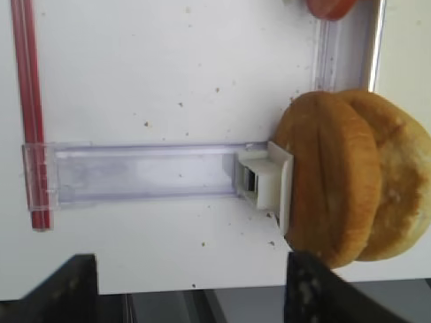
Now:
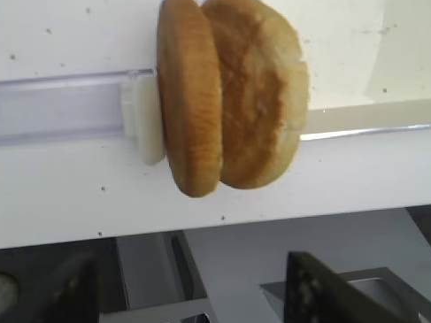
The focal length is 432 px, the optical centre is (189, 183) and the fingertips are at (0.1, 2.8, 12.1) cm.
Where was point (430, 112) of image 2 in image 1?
out of view
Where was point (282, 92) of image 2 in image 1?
[421, 186]
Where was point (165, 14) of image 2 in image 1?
[319, 111]
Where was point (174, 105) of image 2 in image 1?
[325, 189]
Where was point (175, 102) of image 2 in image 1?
[328, 187]
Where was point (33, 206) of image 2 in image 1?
[139, 257]
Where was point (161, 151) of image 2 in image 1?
[288, 222]
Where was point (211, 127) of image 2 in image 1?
[369, 215]
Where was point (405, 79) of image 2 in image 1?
out of view
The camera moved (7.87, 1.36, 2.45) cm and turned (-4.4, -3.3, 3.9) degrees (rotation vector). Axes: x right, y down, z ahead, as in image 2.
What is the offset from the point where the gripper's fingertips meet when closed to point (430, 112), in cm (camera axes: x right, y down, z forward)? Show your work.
Same point in image 1: out of view, so can't triangulate
Estimated depth ≈ 24.2 cm
Right of the camera ≈ 13.3 cm
Down from the camera ≈ -3.9 cm
Offset = (right, down, depth) - fingertips = (13.3, -3.9, 24.2) - (0.1, 2.8, 12.1) = (13.2, -6.7, 12.1) cm
Is that point where the fingertips would close? no
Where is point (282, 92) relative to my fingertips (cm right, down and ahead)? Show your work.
Same point in image 1: (421, 186)
Lens distortion: small
With the camera's turn undone = (421, 186) rotated by (4.4, 3.3, -3.9) degrees = (454, 135)
Disparity in x = 454 - 282 = 172 px
Pixels from centre = 454 - 189 = 265 px
Depth = (focal length * move right - pixels from centre * move ahead) / disparity = (432 * 7.87 - 265 * 2.45) / 172 = (3399.84 - 649.25) / 172 = 2750.59 / 172 = 16.0 cm
Right of the camera = (x - centre x) * depth / focal length = (282 - 189) * 16.0 / 432 = 3.4 cm
Down from the camera = (y - centre y) * depth / focal length = (92 - 183) * 16.0 / 432 = -3.4 cm
Offset = (right, down, depth) - fingertips = (3.4, -3.4, 16.0) - (0.1, 2.8, 12.1) = (3.3, -6.2, 3.9) cm
Is that point where the fingertips would close? no
